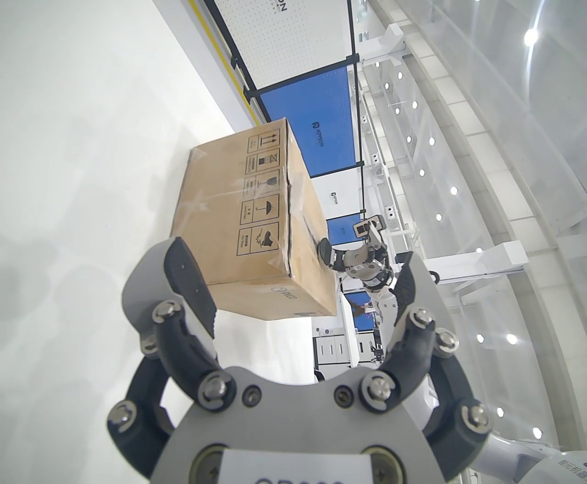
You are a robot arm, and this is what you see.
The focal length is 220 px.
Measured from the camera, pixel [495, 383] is 450.3 centimetres away.
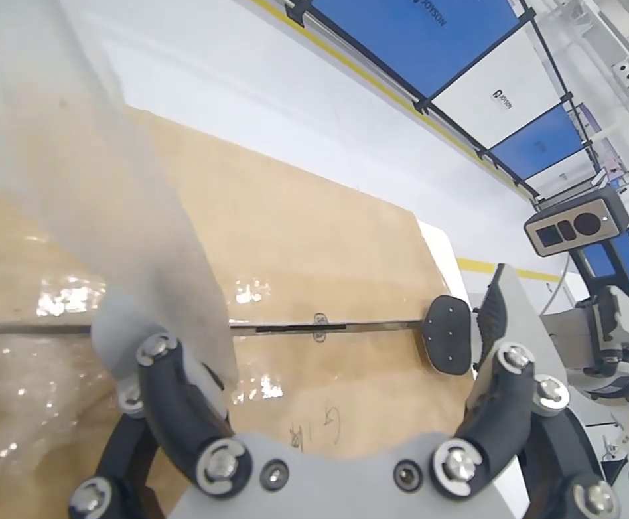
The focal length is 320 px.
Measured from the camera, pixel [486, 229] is 275.3 centimetres away.
